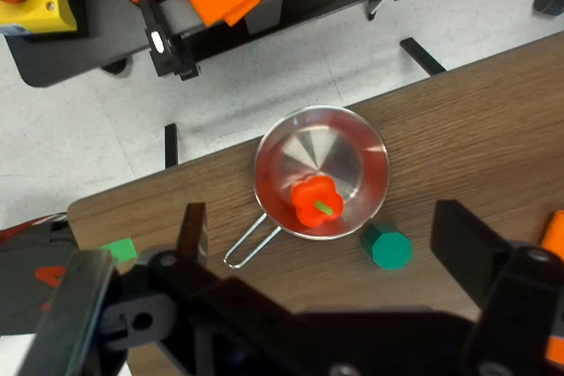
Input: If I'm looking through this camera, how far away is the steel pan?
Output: 44.8cm
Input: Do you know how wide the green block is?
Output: 5.5cm
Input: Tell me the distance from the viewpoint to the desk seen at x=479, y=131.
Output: 44.0cm
